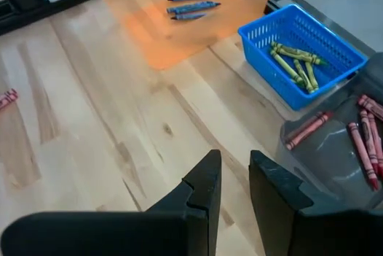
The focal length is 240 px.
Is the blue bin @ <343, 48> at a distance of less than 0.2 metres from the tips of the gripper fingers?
no
